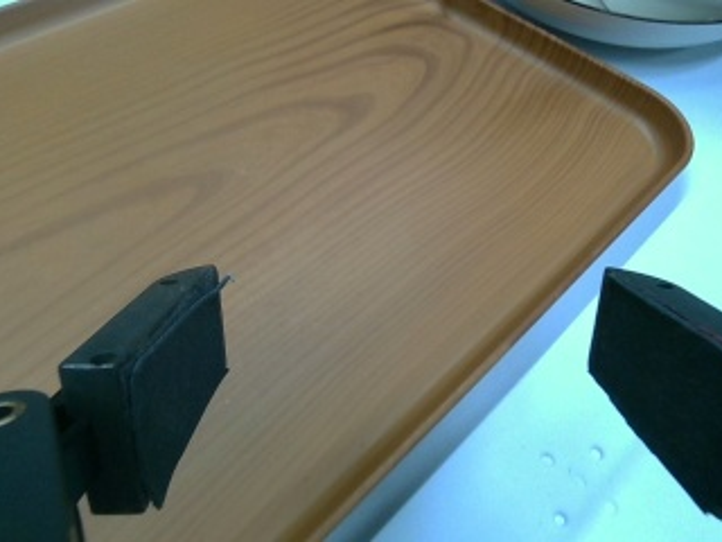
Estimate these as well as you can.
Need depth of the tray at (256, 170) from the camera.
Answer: 19.2 centimetres.
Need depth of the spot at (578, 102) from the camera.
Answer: 22.3 centimetres.
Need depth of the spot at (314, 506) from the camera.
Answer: 12.8 centimetres.
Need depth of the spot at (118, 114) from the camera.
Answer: 20.6 centimetres.
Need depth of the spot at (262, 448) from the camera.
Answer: 13.6 centimetres.
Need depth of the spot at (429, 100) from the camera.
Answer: 22.0 centimetres.
